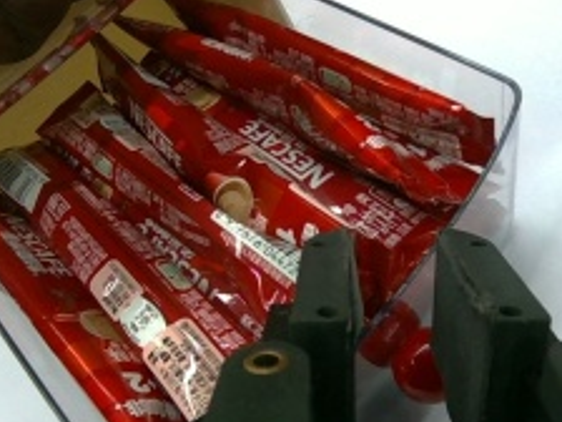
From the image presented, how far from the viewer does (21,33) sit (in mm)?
140

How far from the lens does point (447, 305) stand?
87 mm

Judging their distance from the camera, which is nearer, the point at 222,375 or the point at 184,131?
the point at 222,375

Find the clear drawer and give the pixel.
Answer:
(472,124)

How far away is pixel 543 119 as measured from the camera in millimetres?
190

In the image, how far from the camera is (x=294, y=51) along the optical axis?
6.62 inches

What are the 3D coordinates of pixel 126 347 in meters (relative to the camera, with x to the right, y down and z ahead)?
(-0.034, 0.030, 0.124)

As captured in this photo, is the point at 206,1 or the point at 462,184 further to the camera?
the point at 206,1

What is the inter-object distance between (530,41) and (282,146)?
13.0cm

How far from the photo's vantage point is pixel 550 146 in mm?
181

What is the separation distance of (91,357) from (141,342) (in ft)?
0.04

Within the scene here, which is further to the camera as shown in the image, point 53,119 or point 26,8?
point 53,119

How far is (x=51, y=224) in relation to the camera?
16.7 cm

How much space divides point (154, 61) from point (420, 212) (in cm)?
11.3

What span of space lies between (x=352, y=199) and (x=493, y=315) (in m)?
0.07

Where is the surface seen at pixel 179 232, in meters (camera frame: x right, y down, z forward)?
(-0.027, 0.006, 0.152)

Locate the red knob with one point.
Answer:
[402, 347]

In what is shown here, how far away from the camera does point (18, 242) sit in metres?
0.16

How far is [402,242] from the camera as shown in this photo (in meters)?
0.12
